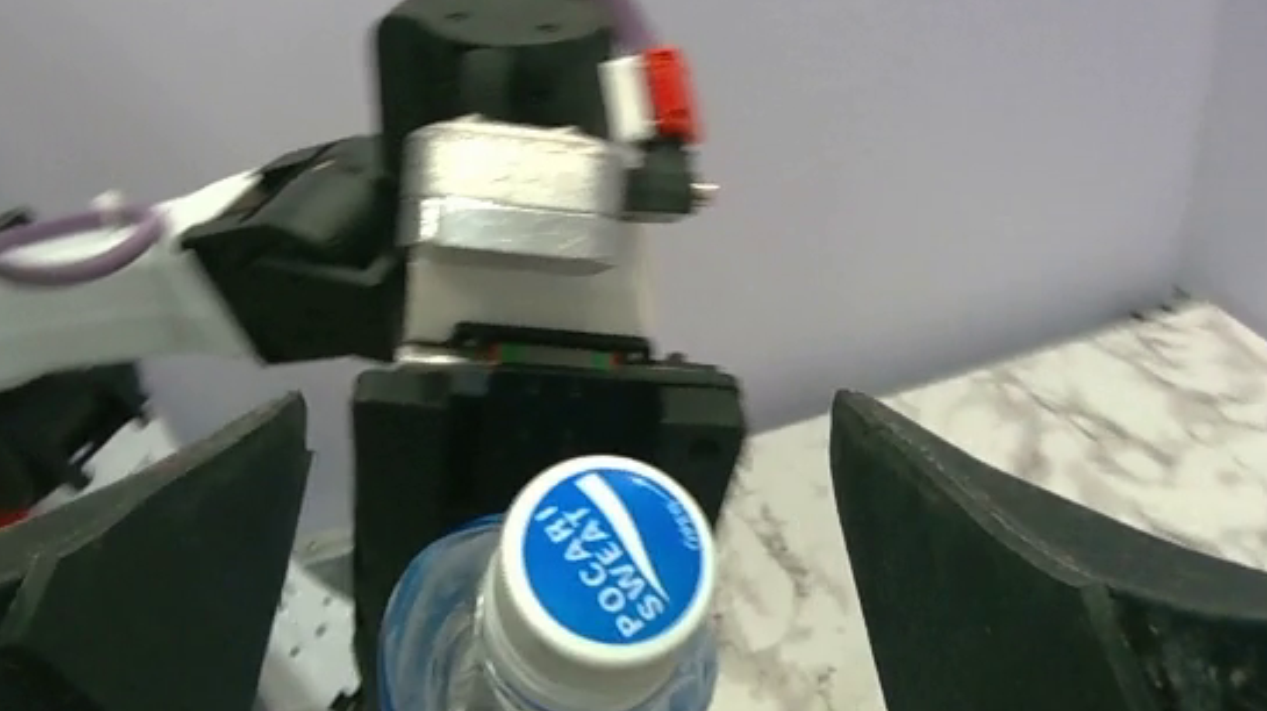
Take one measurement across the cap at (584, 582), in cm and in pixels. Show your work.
True size ≈ 2.8 cm
Edge pixels: (496, 552), (702, 624)
Apparent size = √((702 - 496)² + (624 - 552)²) = 218 px
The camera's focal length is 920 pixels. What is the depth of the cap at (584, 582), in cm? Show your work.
Depth = focal length × true size / apparent size = 920 × 2.8 / 218 = 11.8 cm
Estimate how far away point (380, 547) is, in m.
0.21
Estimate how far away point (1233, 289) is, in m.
0.84
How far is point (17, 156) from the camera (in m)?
0.63
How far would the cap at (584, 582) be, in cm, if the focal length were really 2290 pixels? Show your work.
Depth = focal length × true size / apparent size = 2290 × 2.8 / 218 = 29.4 cm
